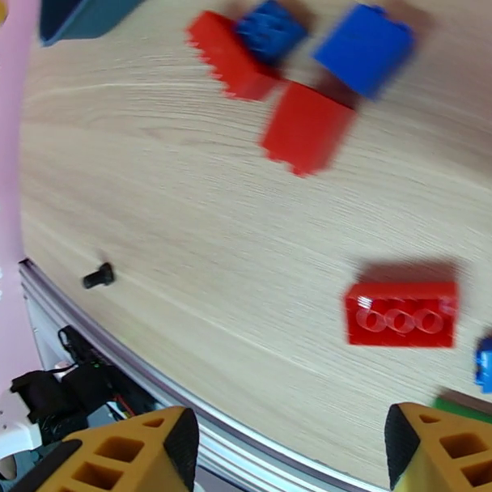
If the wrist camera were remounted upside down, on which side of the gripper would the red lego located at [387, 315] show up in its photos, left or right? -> left
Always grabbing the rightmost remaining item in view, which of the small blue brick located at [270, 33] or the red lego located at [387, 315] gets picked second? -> the small blue brick
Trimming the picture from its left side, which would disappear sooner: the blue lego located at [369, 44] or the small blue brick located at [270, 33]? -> the small blue brick
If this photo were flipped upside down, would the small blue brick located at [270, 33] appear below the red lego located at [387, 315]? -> yes
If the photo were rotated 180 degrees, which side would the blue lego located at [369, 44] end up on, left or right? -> left
